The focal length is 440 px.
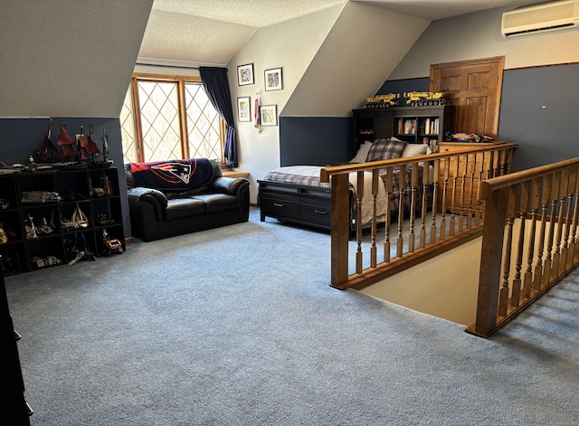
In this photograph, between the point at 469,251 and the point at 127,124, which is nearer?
the point at 469,251

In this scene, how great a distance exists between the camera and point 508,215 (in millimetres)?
2477

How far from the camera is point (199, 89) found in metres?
6.53

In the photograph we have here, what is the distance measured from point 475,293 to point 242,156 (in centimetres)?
397

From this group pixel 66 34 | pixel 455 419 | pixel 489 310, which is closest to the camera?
pixel 455 419

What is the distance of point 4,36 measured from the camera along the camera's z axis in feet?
10.6

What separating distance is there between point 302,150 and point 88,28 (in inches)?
136

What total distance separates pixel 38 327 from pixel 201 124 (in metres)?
4.41

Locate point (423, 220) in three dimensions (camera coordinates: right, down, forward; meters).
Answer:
(1.15, 0.06, 3.74)

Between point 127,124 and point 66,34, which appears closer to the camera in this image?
point 66,34

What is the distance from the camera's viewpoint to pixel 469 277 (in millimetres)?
4281

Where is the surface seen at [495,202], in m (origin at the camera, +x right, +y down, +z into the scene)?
(1.09, -0.06, 2.31)

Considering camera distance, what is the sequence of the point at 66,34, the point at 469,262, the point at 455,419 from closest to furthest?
the point at 455,419
the point at 66,34
the point at 469,262

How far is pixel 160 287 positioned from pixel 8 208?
156 centimetres

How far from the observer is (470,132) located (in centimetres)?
588

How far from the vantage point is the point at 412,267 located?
370cm

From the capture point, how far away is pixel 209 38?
5.82 metres

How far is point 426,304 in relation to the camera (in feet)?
12.7

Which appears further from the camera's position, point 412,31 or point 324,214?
point 412,31

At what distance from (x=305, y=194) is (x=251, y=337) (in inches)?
106

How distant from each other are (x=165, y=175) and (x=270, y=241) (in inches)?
67.9

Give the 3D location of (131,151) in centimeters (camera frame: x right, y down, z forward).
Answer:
(-214, -84, 593)

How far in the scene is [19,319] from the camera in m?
2.85
